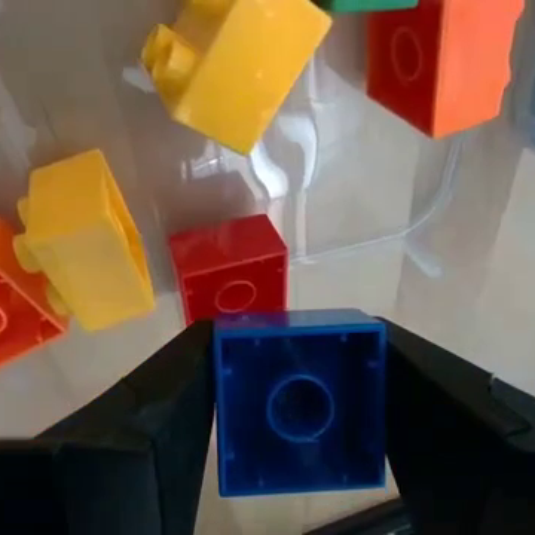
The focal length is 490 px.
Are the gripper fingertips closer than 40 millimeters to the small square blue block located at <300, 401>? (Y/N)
Y.
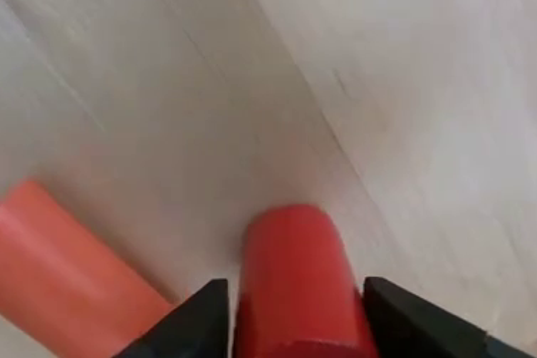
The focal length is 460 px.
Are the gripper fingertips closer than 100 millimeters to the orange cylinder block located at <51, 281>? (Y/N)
Y.
